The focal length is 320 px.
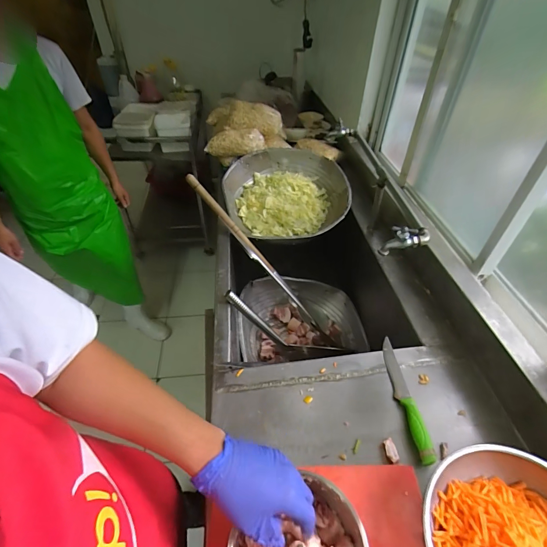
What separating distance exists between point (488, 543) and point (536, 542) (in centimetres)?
6.4

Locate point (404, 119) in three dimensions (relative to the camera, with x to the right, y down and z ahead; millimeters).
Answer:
(560, -658, 1362)

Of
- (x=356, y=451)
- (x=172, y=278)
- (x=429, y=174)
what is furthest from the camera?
(x=172, y=278)

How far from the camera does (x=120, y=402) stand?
14.96 inches

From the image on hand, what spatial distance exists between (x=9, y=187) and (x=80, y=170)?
24.6 centimetres

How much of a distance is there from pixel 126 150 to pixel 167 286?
2.692 ft

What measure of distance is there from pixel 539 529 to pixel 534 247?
116.2 centimetres

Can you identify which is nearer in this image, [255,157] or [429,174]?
[429,174]

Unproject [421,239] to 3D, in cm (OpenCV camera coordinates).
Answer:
(34.6, -7.9, 74.3)

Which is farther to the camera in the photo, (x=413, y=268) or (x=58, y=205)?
(x=58, y=205)

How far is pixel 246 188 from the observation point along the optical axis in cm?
132.1

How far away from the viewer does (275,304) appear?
1.261m

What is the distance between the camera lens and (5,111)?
1.041m

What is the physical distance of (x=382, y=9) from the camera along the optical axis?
1148 mm

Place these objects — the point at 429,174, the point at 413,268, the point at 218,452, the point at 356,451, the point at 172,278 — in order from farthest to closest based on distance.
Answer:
the point at 172,278 → the point at 429,174 → the point at 413,268 → the point at 356,451 → the point at 218,452

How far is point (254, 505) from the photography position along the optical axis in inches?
14.26

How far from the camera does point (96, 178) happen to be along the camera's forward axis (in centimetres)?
136.6

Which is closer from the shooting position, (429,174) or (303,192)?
(429,174)

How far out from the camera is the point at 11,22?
0.890 metres

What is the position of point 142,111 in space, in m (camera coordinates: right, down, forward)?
(-0.713, -0.880, 1.735)

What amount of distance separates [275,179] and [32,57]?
0.878m

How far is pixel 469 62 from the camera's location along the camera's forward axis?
0.895 m

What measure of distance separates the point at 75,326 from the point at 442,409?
66.4 centimetres
